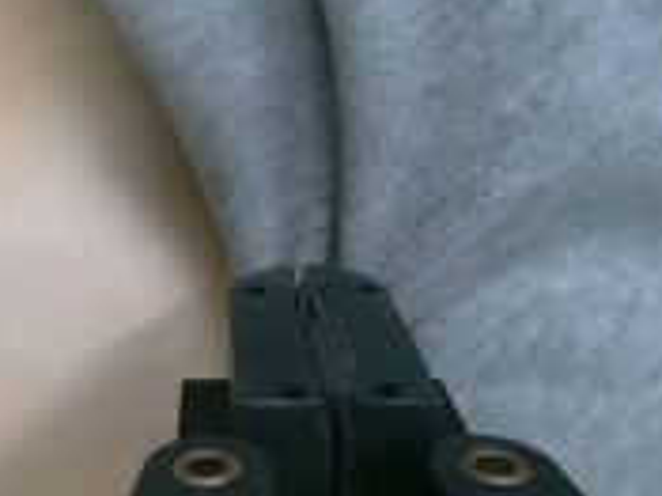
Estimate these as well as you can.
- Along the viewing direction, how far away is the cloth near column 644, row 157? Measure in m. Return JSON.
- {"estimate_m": 0.131}
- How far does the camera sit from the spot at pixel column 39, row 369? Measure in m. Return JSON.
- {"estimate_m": 0.106}
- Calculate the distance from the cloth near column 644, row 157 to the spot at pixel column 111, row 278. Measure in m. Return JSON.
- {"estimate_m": 0.082}
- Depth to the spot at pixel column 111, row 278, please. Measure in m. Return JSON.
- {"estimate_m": 0.115}
